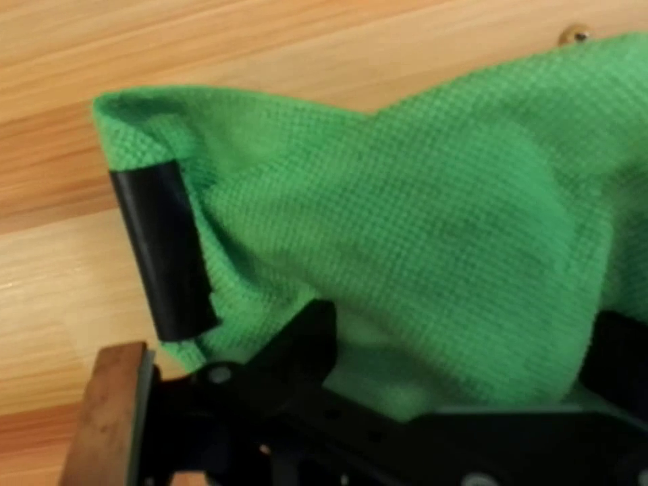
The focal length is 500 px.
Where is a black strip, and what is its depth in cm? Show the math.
Pixel: (165, 250)
Endpoints: (143, 168), (193, 337)
Size in pixels = √((193 − 143)² + (337 − 168)²) = 176 px
Real size ≈ 5.1 cm
Distance from the camera = focal length × real size / size in pixels = 500 × 5.1 / 176 = 14.5 cm
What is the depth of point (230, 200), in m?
0.142
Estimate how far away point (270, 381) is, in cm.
10.4
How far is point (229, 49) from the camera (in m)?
0.147
